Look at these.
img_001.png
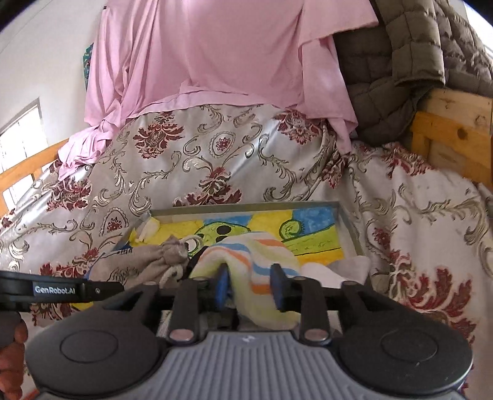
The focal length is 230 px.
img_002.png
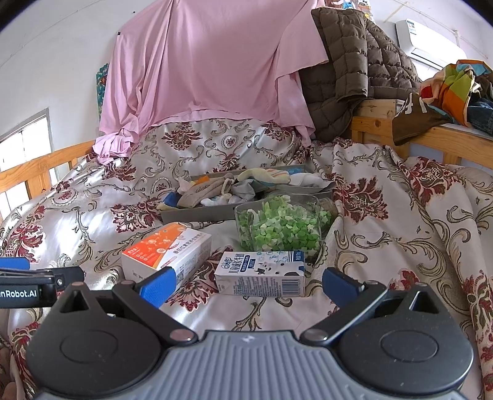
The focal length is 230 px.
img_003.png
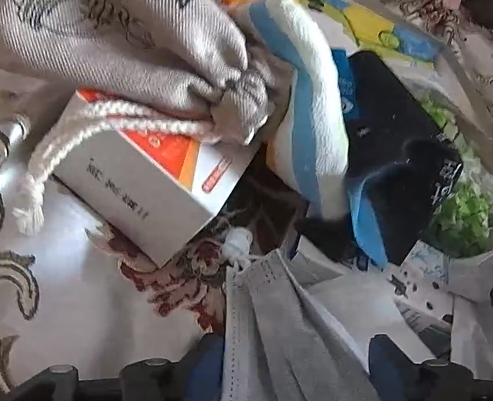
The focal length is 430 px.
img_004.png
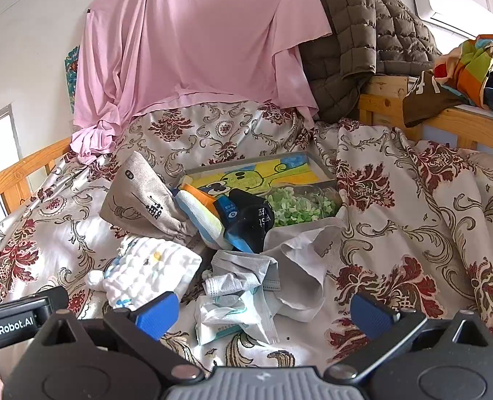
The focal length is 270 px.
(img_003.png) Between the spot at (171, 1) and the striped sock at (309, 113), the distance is 7.3 centimeters.
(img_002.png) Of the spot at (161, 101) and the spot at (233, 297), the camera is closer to the spot at (233, 297).
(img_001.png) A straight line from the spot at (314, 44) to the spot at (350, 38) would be 10.4 centimeters long.
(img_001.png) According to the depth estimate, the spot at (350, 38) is 43.5 centimeters from the camera.
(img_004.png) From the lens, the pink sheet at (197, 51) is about 110.4 centimeters away.
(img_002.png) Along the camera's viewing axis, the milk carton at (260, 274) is 26.9 centimeters out.
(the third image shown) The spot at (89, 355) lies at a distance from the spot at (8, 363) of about 3.0 centimeters.
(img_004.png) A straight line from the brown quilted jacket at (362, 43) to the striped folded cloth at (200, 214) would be 75.9 centimeters long.
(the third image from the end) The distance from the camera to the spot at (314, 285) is 26.6 centimeters.
